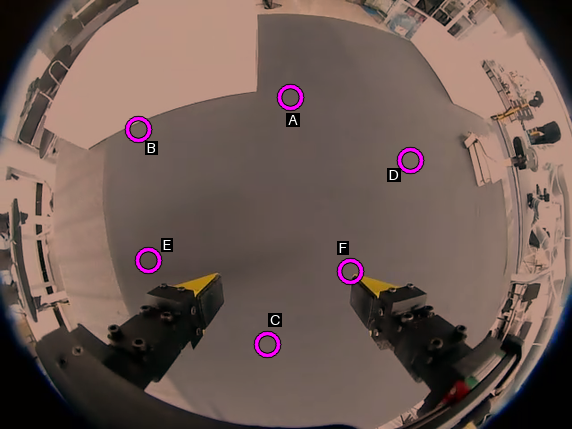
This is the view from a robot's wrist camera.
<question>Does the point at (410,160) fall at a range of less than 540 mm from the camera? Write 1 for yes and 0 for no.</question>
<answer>1</answer>
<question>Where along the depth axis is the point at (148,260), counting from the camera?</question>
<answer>The point at (148,260) appears at a camera distance of 222 mm.</answer>
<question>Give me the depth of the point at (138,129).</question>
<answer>The camera sees the point at (138,129) at a depth of 231 mm.</answer>
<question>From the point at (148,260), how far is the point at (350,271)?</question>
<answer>The point at (350,271) lies at a distance from the point at (148,260) of about 303 mm.</answer>
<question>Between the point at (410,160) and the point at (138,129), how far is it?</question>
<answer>The straight-line distance between the point at (138,129) and the point at (410,160) is 497 mm.</answer>
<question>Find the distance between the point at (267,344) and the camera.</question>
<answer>In camera coordinates, the point at (267,344) has a depth of 235 mm.</answer>
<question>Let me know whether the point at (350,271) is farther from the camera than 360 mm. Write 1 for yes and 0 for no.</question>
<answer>0</answer>
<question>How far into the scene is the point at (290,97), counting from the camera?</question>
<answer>The distance from the camera to the point at (290,97) is 267 mm.</answer>
